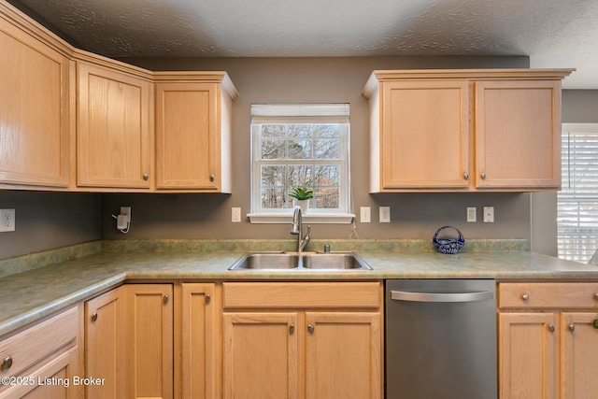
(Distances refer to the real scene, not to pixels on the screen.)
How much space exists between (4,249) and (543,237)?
3986 millimetres

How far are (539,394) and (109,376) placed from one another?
7.28 feet

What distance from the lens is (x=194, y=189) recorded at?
6.31ft

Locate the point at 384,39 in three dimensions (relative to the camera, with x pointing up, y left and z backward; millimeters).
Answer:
(1116, -597, -2031)

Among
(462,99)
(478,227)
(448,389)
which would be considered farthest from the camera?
(478,227)

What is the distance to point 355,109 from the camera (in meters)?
2.25

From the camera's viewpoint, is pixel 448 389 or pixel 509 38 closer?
pixel 448 389

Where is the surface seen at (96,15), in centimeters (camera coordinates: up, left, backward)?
(112, 124, -178)

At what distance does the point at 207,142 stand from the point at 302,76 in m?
0.92

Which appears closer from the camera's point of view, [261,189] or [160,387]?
[160,387]

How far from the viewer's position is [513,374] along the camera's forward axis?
5.08 feet

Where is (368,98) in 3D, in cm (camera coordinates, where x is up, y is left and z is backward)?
(77, -53, -222)

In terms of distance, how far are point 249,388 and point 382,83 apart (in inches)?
77.7

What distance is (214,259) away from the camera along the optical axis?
189 centimetres

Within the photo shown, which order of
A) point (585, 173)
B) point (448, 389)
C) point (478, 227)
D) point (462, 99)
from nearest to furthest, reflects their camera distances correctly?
point (448, 389), point (462, 99), point (478, 227), point (585, 173)

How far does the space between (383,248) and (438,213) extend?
1.65 ft

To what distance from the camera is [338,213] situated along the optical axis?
229 cm

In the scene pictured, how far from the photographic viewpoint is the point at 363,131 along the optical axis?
7.39 feet

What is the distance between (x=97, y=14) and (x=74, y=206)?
1231 millimetres

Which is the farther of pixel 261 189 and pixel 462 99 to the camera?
pixel 261 189

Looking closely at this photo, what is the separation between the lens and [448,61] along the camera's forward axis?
2.25 metres

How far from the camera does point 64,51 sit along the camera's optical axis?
4.98 feet

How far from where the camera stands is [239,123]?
2268 mm
